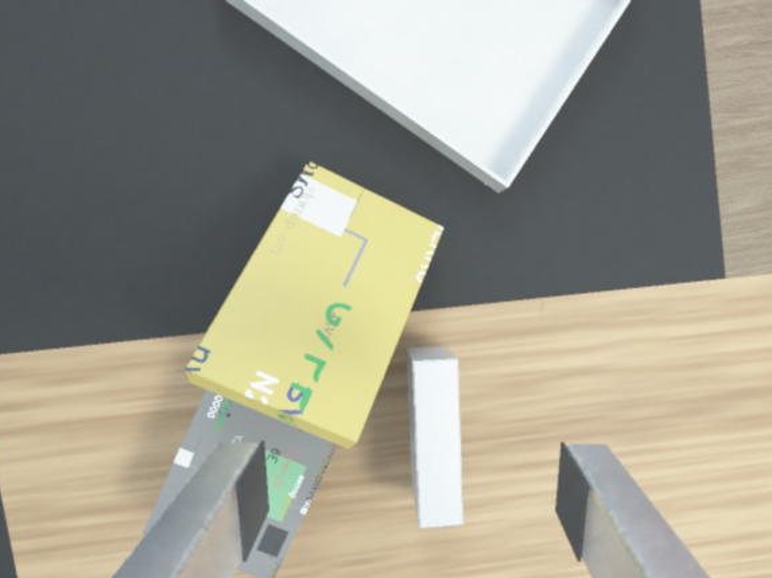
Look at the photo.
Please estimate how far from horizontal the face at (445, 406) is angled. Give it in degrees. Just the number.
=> 0
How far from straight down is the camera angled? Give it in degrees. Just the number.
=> 3
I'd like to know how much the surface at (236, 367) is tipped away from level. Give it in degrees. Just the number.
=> 29
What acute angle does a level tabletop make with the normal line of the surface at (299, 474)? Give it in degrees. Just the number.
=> 90
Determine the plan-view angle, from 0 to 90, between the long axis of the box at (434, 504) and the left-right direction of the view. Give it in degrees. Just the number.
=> 87
